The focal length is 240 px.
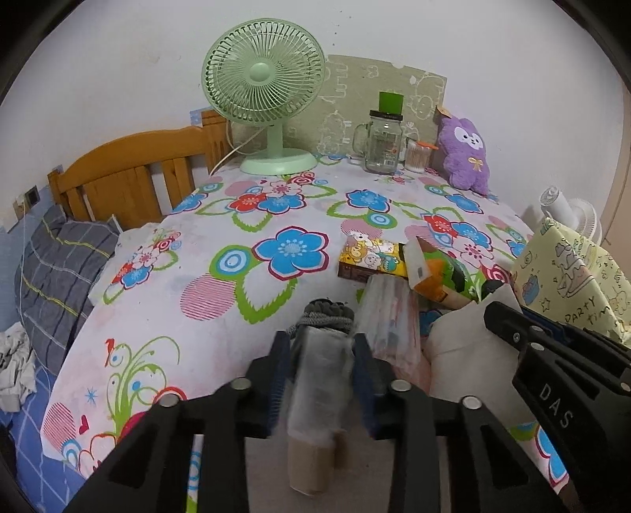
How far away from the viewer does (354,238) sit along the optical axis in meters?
0.241

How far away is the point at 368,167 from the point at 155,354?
497 mm

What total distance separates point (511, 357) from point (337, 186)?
0.380m

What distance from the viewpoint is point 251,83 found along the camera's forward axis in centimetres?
29.0

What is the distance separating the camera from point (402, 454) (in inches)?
1.85

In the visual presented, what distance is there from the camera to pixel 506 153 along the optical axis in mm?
514

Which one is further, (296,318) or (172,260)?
(172,260)

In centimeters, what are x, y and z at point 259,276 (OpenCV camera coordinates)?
(-5.6, 0.1, 23.0)

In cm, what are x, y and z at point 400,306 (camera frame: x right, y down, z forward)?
(5.8, 2.2, 16.6)

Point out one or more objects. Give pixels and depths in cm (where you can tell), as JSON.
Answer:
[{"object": "green fan", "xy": [268, 103], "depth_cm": 32.4}, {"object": "grey knit sock", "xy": [325, 314], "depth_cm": 15.3}, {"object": "cartoon-print box", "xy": [373, 261], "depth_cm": 21.7}, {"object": "wooden headboard", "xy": [130, 186], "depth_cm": 58.1}, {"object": "pale wrapped roll", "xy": [318, 389], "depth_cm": 10.9}, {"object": "glass jar", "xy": [385, 138]}]

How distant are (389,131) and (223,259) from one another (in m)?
0.406

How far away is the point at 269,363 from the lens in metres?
0.089

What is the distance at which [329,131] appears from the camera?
1.790 feet

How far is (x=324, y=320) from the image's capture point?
0.487 ft

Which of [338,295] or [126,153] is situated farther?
[126,153]

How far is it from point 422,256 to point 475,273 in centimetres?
11.7

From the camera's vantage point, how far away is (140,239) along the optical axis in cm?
42.3

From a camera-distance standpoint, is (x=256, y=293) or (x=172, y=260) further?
(x=172, y=260)
